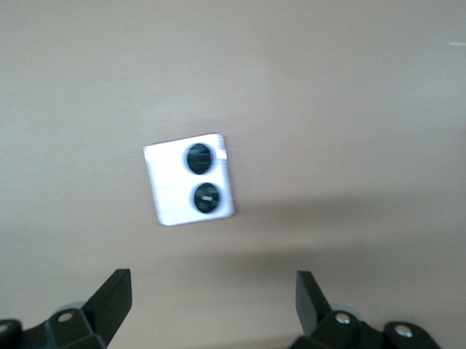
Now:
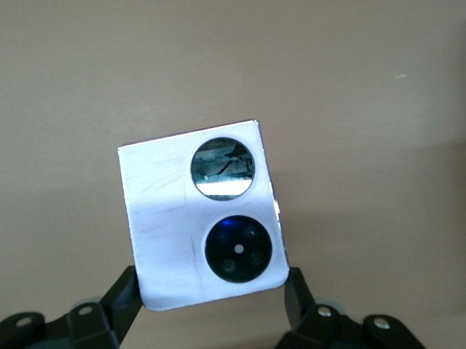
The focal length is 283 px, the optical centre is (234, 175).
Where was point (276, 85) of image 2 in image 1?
[306, 70]
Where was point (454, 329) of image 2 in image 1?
out of view
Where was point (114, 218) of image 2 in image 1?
[150, 214]
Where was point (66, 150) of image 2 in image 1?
[104, 152]
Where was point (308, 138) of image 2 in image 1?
[343, 125]
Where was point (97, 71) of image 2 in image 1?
[127, 74]
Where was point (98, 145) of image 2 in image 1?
[132, 145]
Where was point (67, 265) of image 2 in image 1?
[111, 257]
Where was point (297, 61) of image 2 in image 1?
[328, 42]
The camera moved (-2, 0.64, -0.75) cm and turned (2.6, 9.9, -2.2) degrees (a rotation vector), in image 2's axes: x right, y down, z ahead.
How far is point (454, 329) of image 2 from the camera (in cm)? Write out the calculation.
Same point in image 1: out of view, so can't triangulate
Depth by eye ≈ 34.6 cm
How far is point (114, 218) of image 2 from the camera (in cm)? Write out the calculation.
Same point in image 1: (150, 214)
Lens distortion: small
Without the rotation = (150, 214) rotated by (-2.6, -9.9, 2.2) degrees = (91, 226)
Shift in x = 91 − 114 = -23 px
Pixels from centre = 91 − 234 = -143 px
Depth = (focal length × move right − pixels from centre × move ahead) ÷ shift = (283 × (-2) − (-143) × (-0.75)) ÷ (-23) = (-566 − 107.25) ÷ (-23) = -673.25 ÷ (-23) = 29.3 cm
